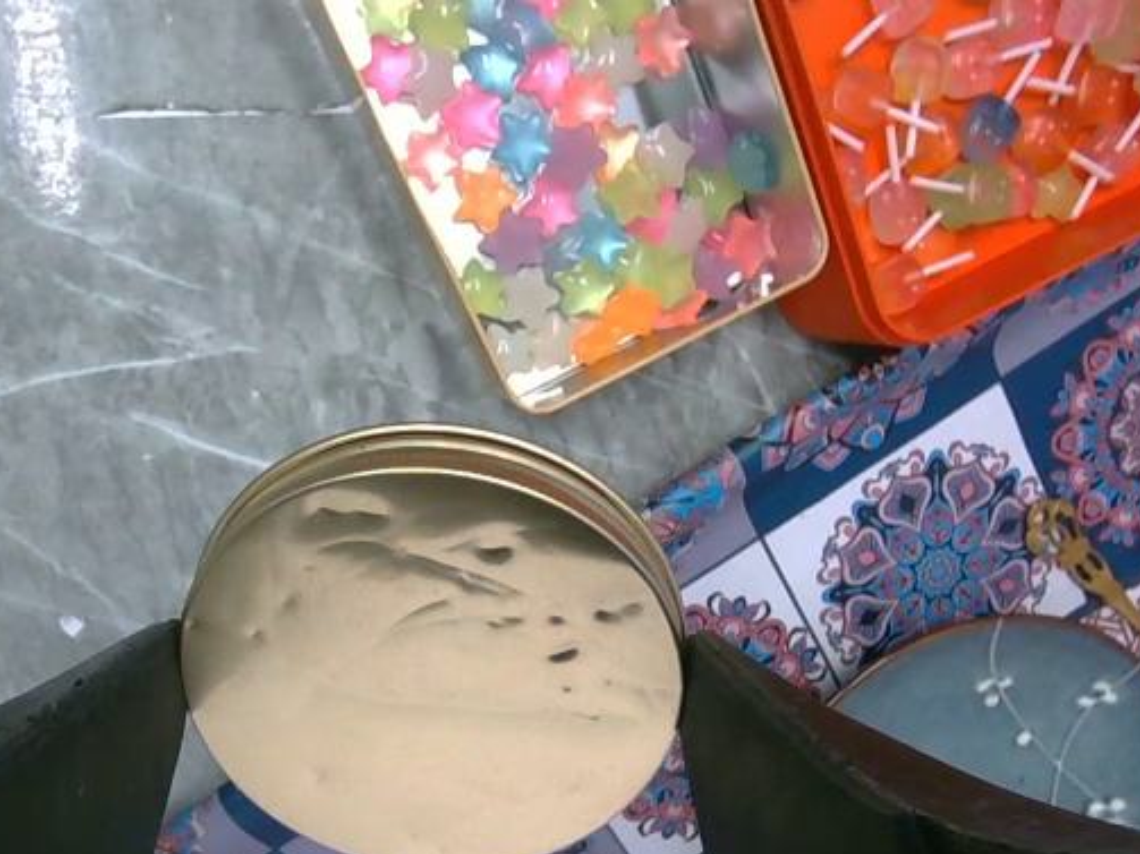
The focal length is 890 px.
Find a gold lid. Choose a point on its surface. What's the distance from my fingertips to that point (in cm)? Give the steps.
Where the fingertips would meet: pixel (430, 651), depth ≈ 14.9 cm
Gold lid: pixel (434, 646), depth ≈ 13.4 cm
Forward = object depth - fingertip depth = 13.4 - 14.9 = -1.5 cm
Right of the fingertips ≈ 0.1 cm
Down from the fingertips ≈ -0.2 cm
Distance = √(forward² + right² + down²) = √((-1.5)² + 0.1² + (-0.2)²) = 1.5 cm
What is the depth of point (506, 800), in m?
0.147
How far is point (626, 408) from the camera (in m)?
0.338
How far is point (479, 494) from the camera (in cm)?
12.4
